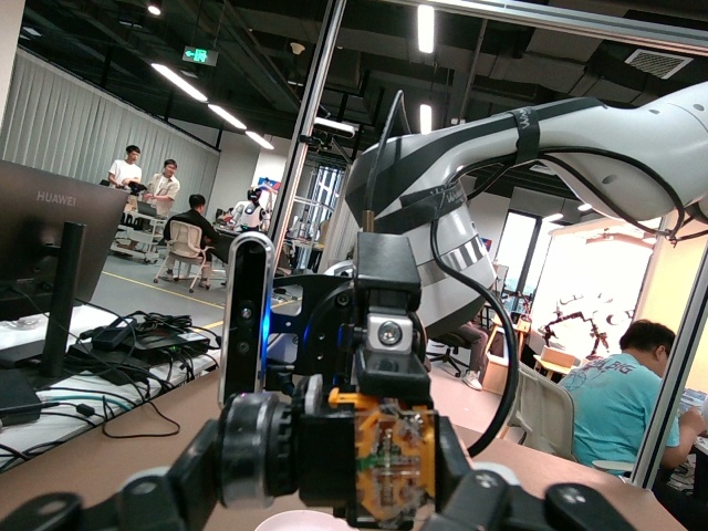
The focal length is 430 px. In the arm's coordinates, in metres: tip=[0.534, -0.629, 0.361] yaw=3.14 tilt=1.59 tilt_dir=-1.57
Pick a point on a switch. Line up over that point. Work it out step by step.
Switch: at (387, 459)
Going straight down, the gripper lands at: (330, 432)
Error right in the picture ≈ 0.017 m
Error up in the picture ≈ -0.033 m
Picture right, in the arm's axes = (cos(yaw), sin(yaw)) = (cos(3.14), sin(3.14)) = (-1.000, 0.002)
Picture up, in the arm's axes = (-sin(yaw), cos(yaw)) = (-0.002, -1.000)
Move = error right × picture right + error up × picture up = 0.017 × (-1.000, 0.002) + (-0.033) × (-0.002, -1.000) = (-0.017, 0.033) m
New position = tip + move = (0.534, -0.629) + (-0.017, 0.033) = (0.517, -0.596) m
Distance to move = √((-0.017)² + 0.033²) = 0.037 m
Lined up before moving (within 0.02 m)? 0.037 ≥ 0.02, so no
